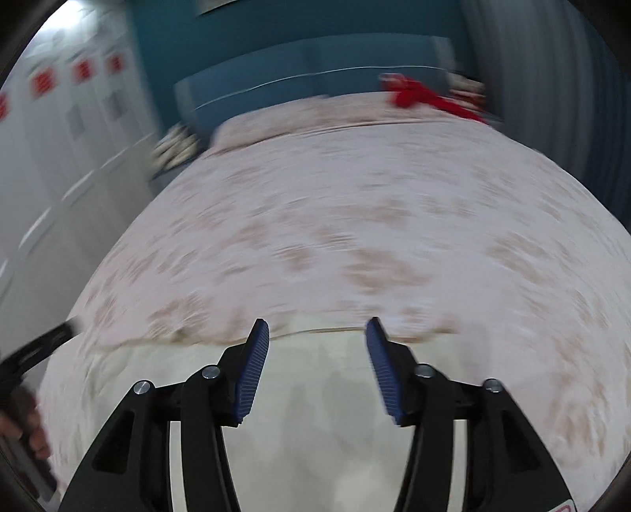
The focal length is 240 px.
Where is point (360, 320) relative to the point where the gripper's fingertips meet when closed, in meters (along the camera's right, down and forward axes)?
(0.054, 0.033, 0.174)

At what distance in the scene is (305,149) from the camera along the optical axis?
2.967ft

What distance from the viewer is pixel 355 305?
32.0 cm

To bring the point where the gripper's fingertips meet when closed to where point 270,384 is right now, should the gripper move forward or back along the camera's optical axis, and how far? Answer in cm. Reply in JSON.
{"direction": "forward", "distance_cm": 12.0}

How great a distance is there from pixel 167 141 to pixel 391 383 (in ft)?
6.701

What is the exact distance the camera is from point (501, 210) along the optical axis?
41.0 centimetres

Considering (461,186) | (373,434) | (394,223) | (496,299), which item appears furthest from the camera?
(461,186)

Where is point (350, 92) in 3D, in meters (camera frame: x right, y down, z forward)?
(0.219, -1.127, 1.299)

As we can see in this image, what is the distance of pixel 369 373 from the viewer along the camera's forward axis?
241 mm

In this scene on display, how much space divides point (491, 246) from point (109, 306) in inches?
31.82

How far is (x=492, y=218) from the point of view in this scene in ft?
1.298

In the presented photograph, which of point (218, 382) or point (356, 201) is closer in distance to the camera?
point (218, 382)

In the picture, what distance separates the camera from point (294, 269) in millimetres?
396

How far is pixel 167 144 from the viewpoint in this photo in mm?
1420

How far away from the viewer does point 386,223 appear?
0.440 meters

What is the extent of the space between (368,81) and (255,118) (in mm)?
780

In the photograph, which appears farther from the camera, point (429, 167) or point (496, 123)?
point (496, 123)

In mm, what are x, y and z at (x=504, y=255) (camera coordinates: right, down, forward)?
(315, -16, 321)

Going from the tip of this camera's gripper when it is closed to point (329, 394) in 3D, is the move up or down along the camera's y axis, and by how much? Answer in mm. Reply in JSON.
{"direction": "down", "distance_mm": 100}

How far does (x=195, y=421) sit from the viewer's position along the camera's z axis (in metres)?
0.052

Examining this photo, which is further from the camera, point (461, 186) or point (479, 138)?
point (479, 138)

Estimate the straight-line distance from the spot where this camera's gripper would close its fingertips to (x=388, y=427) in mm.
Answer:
157

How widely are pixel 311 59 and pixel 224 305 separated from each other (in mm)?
1632

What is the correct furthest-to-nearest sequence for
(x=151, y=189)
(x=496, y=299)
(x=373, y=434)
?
1. (x=151, y=189)
2. (x=496, y=299)
3. (x=373, y=434)

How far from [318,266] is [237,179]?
57.9 centimetres

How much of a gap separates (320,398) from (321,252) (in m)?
0.245

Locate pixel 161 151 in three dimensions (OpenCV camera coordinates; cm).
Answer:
(-118.2, -87.0, 143.9)
